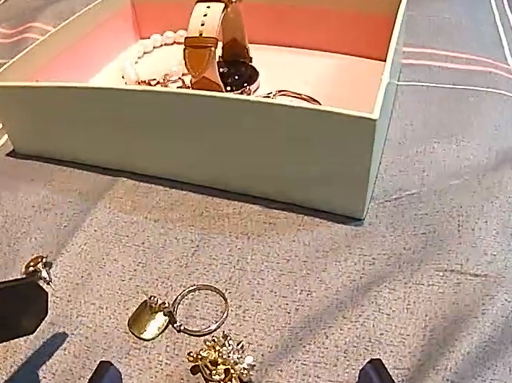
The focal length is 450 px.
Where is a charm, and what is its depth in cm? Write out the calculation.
Location: (224, 366)
Edges: (202, 378), (247, 353)
Size in pixels = √((247 − 202)² + (378 − 353)²) = 51 px
Actual size ≈ 1.5 cm
Depth = focal length × actual size ÷ size in pixels = 450 × 1.5 ÷ 51 = 13.2 cm
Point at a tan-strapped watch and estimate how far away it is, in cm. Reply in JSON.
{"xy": [217, 21], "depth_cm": 20.1}
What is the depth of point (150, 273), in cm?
16.1
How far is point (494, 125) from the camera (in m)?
0.200
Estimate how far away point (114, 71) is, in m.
0.279
